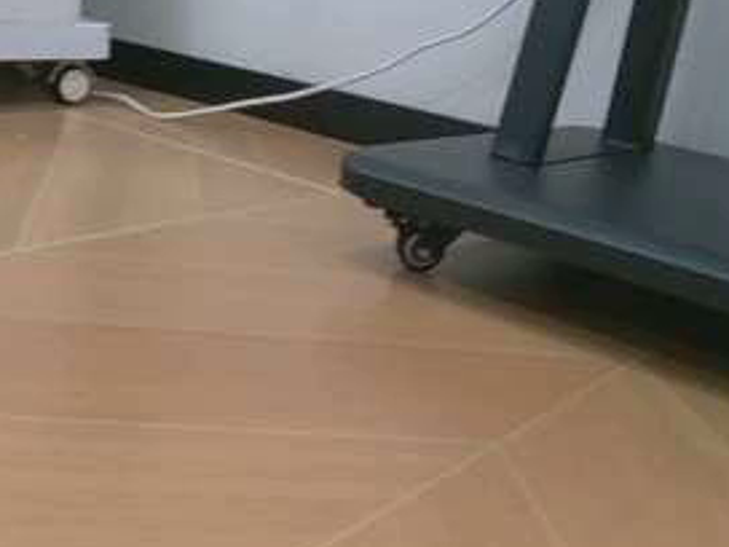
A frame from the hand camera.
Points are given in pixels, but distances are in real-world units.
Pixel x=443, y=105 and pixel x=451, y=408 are 727 millimeters apart.
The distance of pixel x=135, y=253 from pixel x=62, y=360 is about 219 millimeters.
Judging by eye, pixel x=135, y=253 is 793 millimeters from the camera.
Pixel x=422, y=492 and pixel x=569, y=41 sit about 467 millimeters from each other.
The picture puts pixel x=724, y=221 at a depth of 768 millimeters.
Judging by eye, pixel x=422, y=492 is 494 millimeters from the camera.
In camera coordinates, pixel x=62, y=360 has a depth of 583 millimeters.
